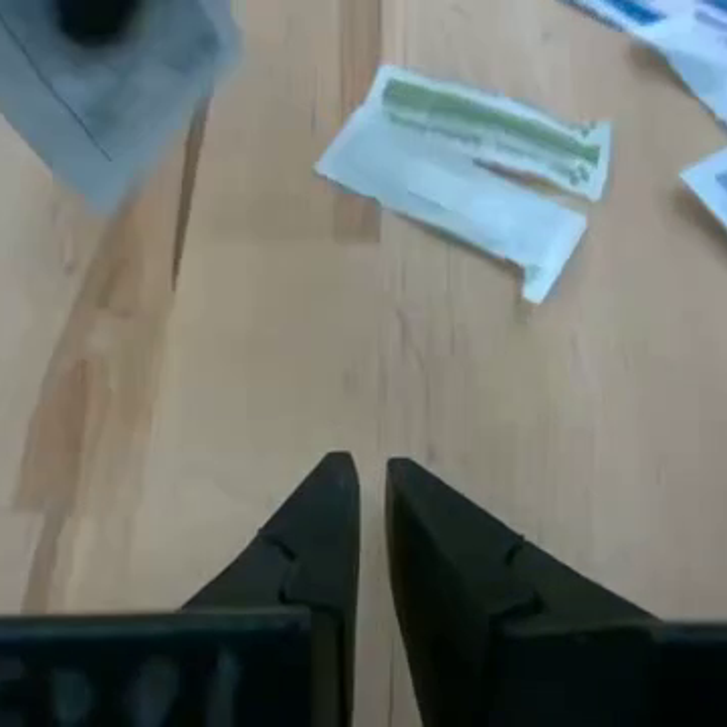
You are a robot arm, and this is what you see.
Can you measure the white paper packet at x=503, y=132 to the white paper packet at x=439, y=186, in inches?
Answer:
1.0 in
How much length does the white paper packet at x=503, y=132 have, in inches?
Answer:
2.4 in
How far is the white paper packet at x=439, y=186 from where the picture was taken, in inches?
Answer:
6.0 in
